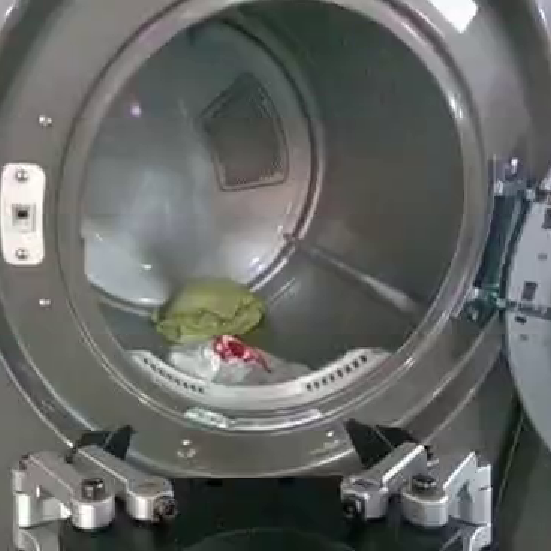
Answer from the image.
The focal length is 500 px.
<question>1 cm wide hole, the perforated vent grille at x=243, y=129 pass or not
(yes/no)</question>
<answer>no</answer>
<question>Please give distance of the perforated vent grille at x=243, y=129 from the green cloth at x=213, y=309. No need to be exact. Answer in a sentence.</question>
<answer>The distance is about 5 cm.</answer>
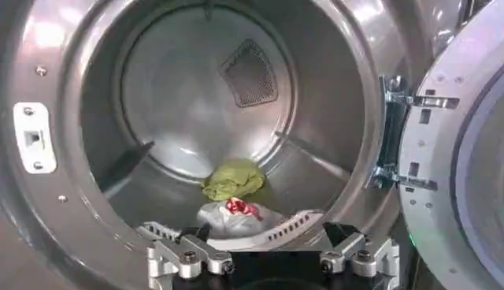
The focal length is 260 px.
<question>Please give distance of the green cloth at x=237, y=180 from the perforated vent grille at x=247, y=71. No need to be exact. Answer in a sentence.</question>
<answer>The distance is about 5 cm.</answer>
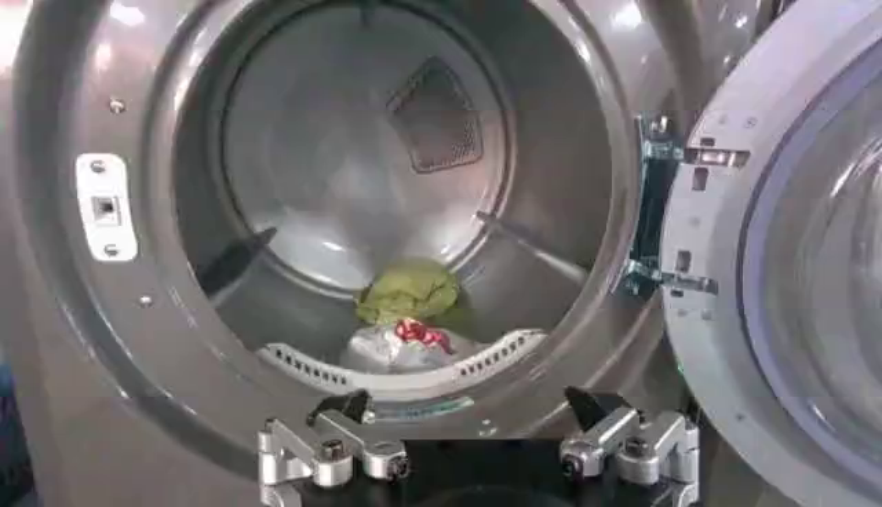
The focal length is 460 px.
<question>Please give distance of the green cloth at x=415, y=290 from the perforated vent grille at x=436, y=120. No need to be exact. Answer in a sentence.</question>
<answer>The distance is about 5 cm.</answer>
